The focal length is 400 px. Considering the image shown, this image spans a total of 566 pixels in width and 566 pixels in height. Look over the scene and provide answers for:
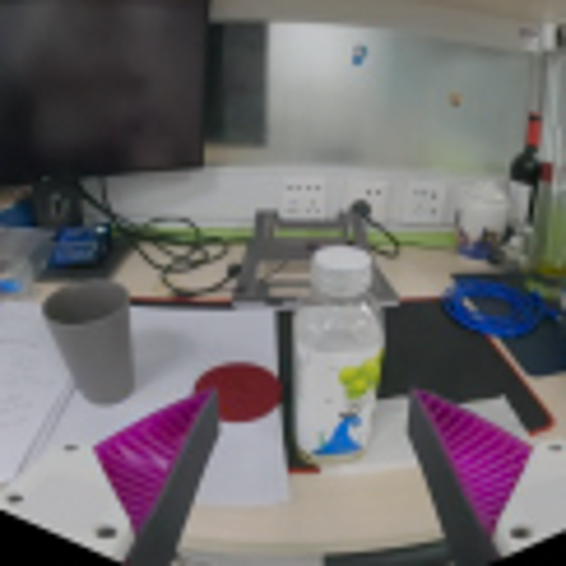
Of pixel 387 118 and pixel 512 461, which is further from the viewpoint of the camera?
pixel 387 118

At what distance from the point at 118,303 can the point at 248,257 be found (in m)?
0.309

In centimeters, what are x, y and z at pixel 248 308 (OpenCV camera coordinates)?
(-4.7, 3.5, 54.1)

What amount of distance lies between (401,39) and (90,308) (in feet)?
2.158

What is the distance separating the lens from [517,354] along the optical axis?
1.445 feet

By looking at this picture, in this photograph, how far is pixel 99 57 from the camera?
0.512m

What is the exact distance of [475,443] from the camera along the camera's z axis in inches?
4.11

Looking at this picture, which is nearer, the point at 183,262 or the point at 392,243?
the point at 183,262

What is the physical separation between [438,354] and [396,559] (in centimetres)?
25.0

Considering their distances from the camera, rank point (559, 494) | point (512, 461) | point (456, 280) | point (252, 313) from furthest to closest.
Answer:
point (456, 280) → point (252, 313) → point (512, 461) → point (559, 494)

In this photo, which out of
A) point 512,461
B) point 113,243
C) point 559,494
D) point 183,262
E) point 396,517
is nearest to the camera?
point 559,494

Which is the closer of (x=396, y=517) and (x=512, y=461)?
(x=512, y=461)

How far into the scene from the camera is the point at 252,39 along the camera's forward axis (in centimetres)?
61.4

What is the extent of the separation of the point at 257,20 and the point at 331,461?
67.0 centimetres

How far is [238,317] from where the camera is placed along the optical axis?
52.0 cm

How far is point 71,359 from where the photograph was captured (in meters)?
0.322

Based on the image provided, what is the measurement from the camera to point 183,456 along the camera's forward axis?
0.347 ft

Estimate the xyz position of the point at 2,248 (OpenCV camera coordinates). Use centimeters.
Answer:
(-45.6, -4.0, 53.7)

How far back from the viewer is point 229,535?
0.253m

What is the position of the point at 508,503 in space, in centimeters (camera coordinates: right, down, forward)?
(4.9, 5.2, 7.1)

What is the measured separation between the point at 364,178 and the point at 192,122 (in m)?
0.319

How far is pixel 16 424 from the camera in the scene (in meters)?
0.309

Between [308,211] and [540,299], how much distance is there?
0.437 meters
